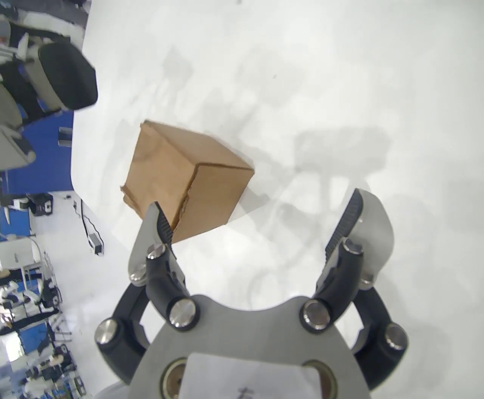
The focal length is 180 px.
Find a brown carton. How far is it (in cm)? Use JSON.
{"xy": [197, 180], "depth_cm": 13.4}
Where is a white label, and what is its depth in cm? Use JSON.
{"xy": [214, 377], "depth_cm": 4.3}
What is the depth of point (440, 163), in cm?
12.2
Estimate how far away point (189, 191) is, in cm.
13.4
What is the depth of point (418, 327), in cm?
13.1
